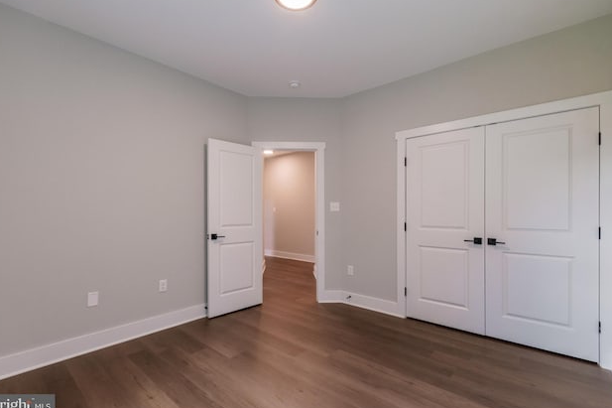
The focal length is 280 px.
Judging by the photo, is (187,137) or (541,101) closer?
(541,101)

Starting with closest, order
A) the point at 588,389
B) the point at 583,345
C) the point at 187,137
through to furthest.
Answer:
1. the point at 588,389
2. the point at 583,345
3. the point at 187,137

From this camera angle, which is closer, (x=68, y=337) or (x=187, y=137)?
(x=68, y=337)

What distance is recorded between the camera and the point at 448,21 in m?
2.33

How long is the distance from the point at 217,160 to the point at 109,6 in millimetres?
1621

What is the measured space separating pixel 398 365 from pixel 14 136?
3474 mm

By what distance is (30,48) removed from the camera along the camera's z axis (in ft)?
7.32

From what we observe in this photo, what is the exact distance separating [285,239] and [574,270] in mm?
5672

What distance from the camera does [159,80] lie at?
118 inches

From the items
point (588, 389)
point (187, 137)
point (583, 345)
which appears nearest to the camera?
point (588, 389)

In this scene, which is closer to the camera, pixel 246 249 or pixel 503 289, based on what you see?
pixel 503 289

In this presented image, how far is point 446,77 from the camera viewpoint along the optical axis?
3.05m

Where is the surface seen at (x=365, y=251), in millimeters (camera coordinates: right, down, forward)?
(775, 621, 3690)

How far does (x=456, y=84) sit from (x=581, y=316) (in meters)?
2.37

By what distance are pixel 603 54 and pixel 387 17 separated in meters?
1.77

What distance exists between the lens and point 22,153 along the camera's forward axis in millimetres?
2176

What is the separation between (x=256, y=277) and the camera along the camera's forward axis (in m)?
3.72

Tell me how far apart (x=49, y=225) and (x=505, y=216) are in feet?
13.2

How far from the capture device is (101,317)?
2558 millimetres

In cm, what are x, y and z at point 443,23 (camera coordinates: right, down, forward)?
(114, -149, 236)

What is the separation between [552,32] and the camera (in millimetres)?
2492

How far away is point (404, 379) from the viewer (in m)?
2.07

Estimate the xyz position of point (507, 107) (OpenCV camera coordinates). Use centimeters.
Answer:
(190, -91, 270)
